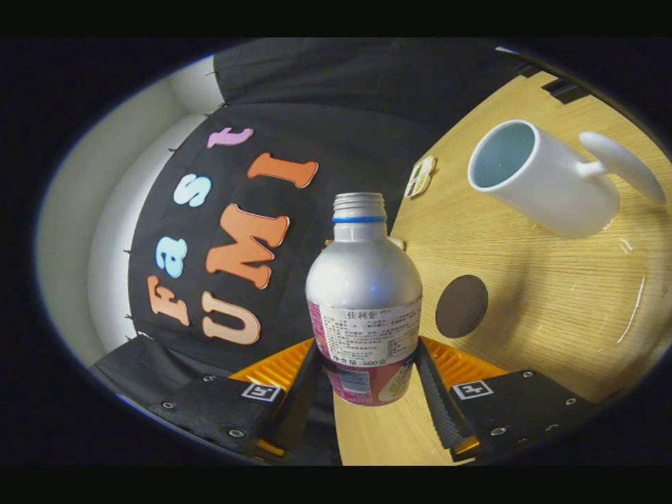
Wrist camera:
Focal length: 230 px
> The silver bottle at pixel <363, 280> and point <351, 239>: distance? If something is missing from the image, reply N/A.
About 0.9 inches apart.
